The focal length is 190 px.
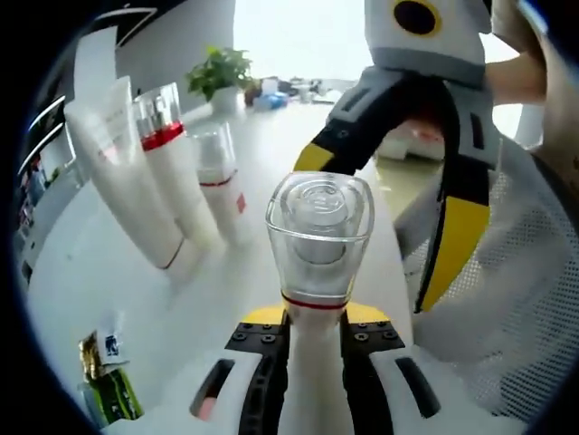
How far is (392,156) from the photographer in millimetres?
1867

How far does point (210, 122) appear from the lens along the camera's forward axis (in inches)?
24.05

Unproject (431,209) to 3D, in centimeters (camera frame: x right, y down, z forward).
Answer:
(13.5, -1.4, 17.8)

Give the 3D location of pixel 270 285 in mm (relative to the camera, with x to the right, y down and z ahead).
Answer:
(-32, 55, 160)

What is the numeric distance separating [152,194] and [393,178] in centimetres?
175.4

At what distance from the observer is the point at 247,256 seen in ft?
0.596

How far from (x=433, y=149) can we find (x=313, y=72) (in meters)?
1.699

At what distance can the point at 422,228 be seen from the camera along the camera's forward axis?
187 mm

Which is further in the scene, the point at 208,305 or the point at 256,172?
the point at 256,172

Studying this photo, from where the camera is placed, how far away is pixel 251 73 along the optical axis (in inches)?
27.47

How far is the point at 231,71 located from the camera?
1.983ft

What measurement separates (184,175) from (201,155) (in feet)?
0.128

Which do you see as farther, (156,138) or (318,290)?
(156,138)

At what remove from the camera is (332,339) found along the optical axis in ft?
0.414

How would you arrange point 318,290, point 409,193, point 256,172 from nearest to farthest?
point 318,290 < point 256,172 < point 409,193

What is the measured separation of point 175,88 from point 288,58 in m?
2.185

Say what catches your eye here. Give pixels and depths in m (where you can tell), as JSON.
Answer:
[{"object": "potted plant", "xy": [222, 77], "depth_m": 0.598}, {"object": "white table", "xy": [118, 299]}, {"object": "smaller capped bottle", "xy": [222, 186], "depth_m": 0.131}, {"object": "white tube", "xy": [127, 181]}, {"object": "red-collared pump bottle", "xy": [176, 177], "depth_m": 0.131}]

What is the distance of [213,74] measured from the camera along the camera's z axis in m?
0.580
